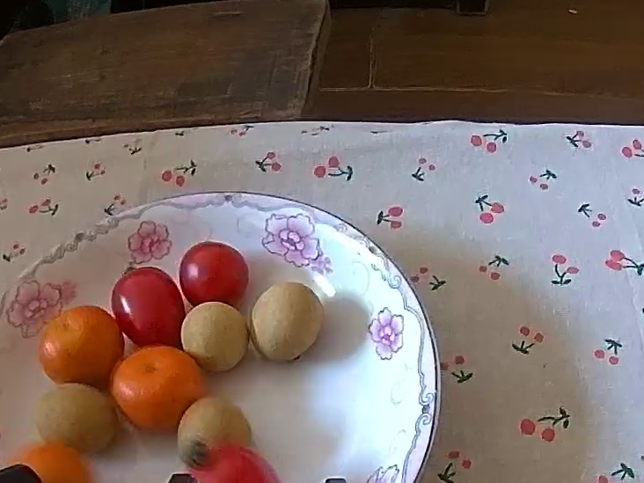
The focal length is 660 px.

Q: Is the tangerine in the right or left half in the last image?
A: left
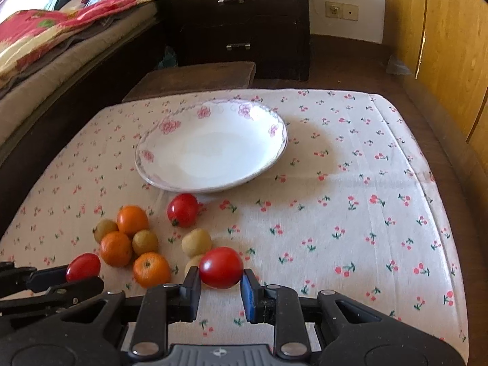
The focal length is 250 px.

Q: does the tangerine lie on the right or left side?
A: left
